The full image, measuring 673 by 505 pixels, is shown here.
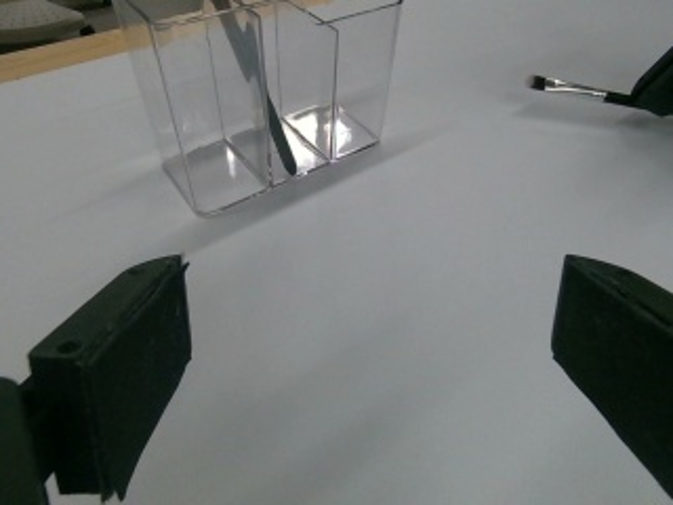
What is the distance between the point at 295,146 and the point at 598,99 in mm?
226

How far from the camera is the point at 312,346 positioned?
0.197 metres

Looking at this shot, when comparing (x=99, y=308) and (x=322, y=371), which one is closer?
(x=99, y=308)

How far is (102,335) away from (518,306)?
0.629 ft

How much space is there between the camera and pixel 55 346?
65 millimetres

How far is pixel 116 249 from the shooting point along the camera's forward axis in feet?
0.745

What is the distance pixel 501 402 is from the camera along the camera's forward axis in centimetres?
18.4

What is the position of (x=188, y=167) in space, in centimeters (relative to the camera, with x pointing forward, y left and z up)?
(21.6, 7.1, 4.1)

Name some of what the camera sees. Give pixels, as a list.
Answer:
- clear organizer (261,95)

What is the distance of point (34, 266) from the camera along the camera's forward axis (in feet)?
0.713

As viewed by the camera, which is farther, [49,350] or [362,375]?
[362,375]

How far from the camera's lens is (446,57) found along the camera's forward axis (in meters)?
0.377

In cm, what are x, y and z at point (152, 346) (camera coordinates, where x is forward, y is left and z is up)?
(8.1, 3.3, -1.7)

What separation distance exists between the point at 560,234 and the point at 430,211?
0.070 m

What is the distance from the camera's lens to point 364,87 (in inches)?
9.90

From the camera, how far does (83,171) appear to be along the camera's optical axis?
0.264 m

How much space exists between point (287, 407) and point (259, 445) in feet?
0.057

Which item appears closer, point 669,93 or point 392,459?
point 392,459
